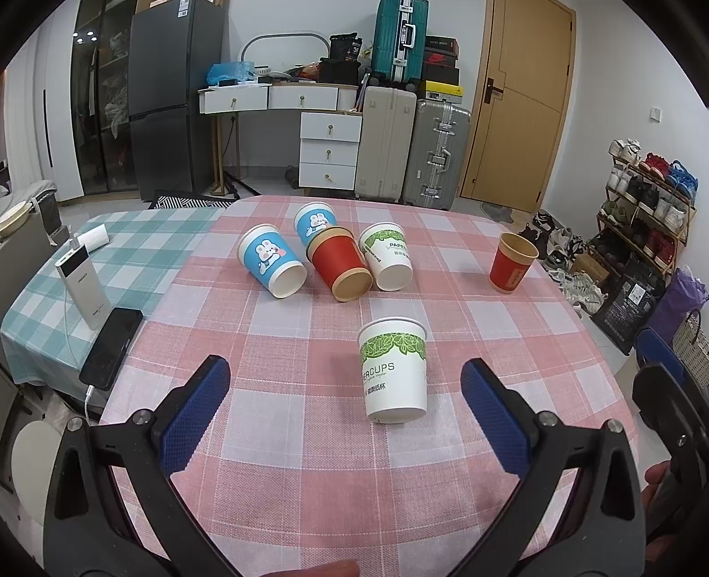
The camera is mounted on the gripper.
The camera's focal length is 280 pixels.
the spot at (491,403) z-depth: 3.3 inches
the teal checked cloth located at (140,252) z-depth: 21.7 inches
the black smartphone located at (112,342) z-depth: 13.3 inches
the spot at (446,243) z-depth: 21.5 inches
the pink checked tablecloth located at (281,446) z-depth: 8.6 inches
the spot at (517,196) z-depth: 90.3 inches
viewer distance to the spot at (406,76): 50.9 inches
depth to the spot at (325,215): 17.0 inches
